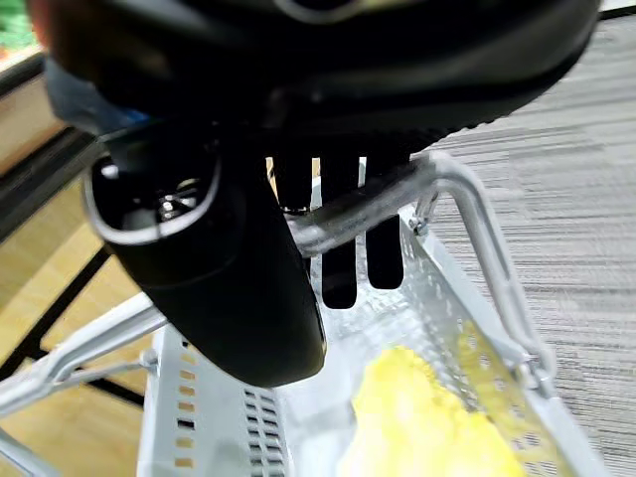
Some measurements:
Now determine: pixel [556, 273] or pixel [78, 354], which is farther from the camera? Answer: pixel [556, 273]
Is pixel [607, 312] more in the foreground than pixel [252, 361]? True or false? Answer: false
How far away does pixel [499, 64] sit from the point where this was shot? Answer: roughly 48 mm
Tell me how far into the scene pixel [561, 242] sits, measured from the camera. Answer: roughly 699 mm
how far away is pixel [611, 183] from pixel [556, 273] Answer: roughly 347 mm
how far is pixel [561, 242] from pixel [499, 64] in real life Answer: roughly 848 mm
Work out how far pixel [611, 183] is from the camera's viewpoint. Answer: roughly 766 mm
